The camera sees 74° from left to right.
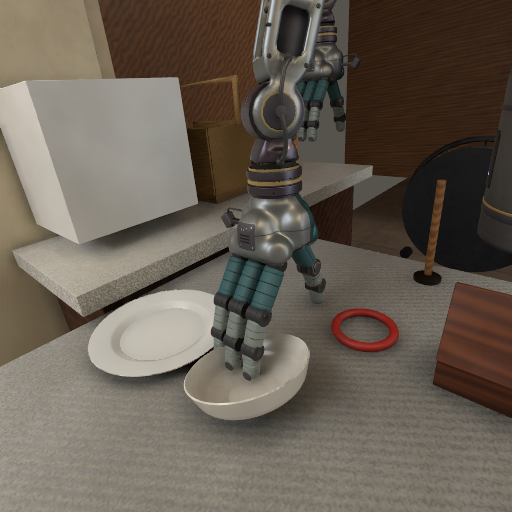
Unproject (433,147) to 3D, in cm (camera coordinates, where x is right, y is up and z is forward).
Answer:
(225.4, 137.8, 428.1)

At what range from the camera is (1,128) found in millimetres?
848

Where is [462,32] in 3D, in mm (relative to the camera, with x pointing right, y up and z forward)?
(2257, 2443, 3685)

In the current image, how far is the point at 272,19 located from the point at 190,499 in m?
0.564

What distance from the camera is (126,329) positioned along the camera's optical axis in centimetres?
66.1

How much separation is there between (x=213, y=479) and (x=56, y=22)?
1.114 metres

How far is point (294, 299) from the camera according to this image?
0.719 meters

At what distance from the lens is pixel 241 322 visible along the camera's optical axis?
20.04 inches

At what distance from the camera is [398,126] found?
4462 millimetres

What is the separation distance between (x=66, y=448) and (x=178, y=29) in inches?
67.40

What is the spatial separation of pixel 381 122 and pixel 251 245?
4.790m

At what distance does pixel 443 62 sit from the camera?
3.893 metres

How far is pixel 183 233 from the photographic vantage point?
0.941m

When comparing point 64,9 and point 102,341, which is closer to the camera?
point 102,341

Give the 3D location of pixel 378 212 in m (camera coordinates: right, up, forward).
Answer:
(1.251, 0.444, 3.443)

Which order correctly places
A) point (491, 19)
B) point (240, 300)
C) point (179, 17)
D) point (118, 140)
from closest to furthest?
1. point (240, 300)
2. point (118, 140)
3. point (179, 17)
4. point (491, 19)

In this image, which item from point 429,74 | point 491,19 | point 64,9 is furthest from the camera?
point 429,74

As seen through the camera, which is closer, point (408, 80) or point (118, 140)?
point (118, 140)

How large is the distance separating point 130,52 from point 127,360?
54.12 inches

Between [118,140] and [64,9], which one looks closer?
[118,140]

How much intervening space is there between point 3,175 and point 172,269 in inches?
20.31

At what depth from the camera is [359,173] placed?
4.836ft

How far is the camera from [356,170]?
1490 mm
